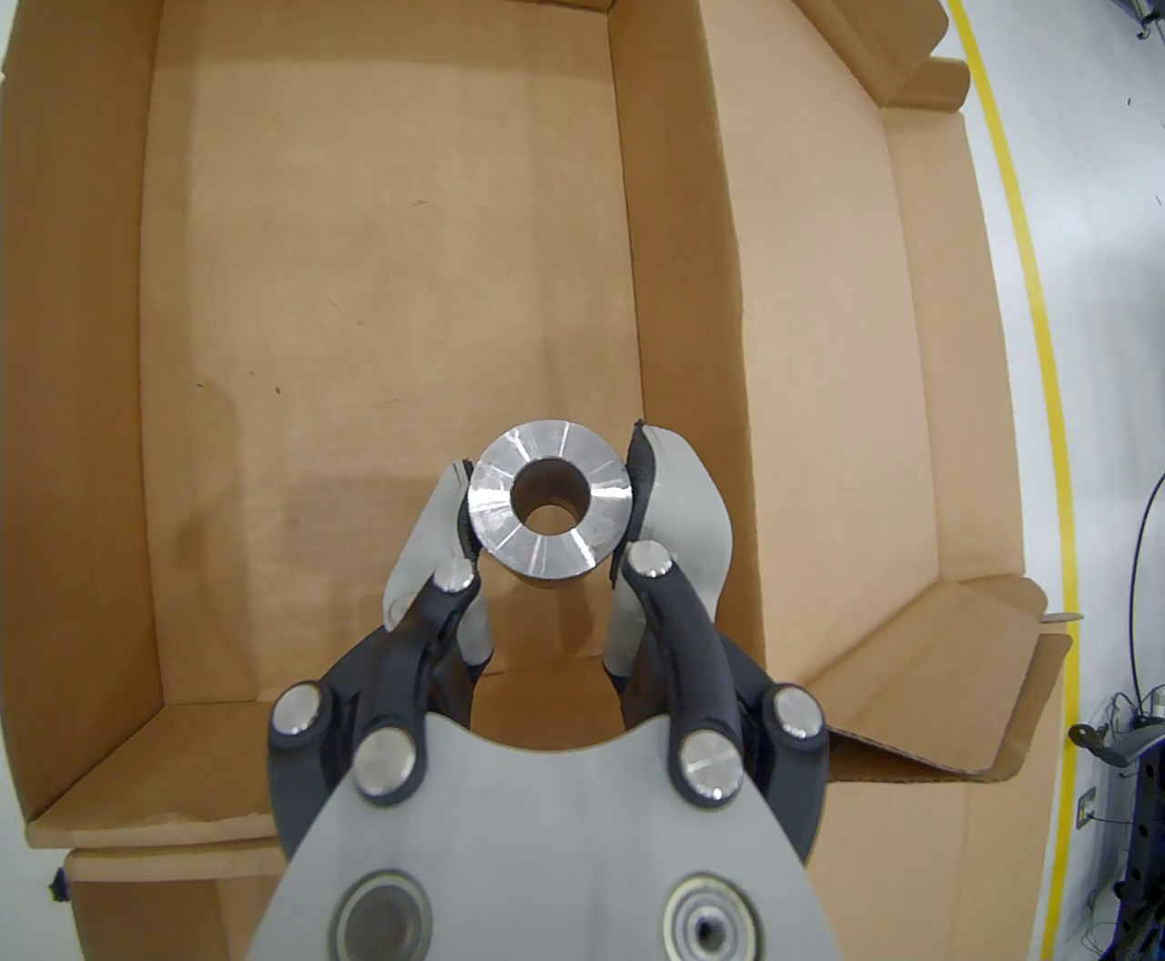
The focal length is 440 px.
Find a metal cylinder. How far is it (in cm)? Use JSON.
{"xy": [568, 459], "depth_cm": 10.8}
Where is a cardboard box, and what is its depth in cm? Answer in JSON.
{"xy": [305, 248], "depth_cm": 17.3}
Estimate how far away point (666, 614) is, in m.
0.078
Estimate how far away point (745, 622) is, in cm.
14.3
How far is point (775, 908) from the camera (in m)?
0.044
